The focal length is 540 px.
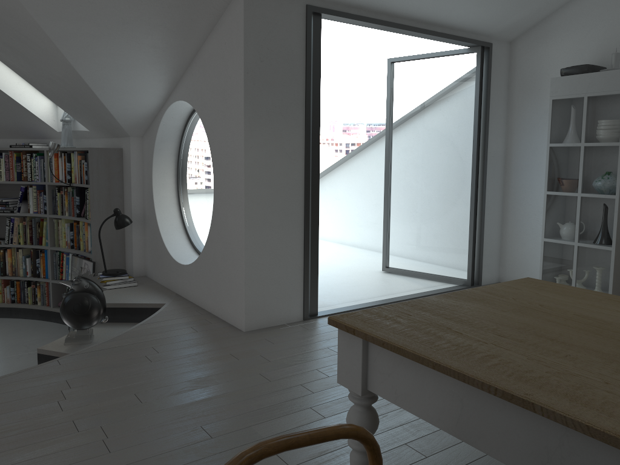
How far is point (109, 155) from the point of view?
5.70 m

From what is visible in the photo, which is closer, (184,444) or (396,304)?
(396,304)

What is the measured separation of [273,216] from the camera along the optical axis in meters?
3.99

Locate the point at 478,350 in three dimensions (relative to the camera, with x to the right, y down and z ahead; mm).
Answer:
(416, 332, 1330)

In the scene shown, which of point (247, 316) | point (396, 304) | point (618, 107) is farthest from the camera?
point (618, 107)

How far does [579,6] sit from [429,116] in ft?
71.2

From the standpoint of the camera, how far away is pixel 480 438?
121 centimetres

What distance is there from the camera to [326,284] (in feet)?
17.8

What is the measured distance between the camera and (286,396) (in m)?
2.87

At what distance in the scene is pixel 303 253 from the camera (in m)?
4.18

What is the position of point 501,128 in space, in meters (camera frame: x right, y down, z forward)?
(1.93, -0.89, 5.43)

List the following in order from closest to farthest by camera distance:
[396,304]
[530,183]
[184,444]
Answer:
[396,304] < [184,444] < [530,183]

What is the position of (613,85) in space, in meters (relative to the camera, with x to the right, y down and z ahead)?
(2.40, -1.03, 4.25)

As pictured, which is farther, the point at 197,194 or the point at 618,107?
the point at 618,107

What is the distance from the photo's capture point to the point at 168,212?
548 centimetres

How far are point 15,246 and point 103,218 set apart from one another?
59.8 inches

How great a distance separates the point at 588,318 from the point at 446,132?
25374 mm

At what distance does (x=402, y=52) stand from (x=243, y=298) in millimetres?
16749

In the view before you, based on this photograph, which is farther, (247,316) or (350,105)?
(350,105)

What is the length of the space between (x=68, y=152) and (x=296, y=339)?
3.98m

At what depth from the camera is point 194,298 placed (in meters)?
4.69

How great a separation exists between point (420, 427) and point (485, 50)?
12.9ft

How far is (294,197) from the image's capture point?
4.08m
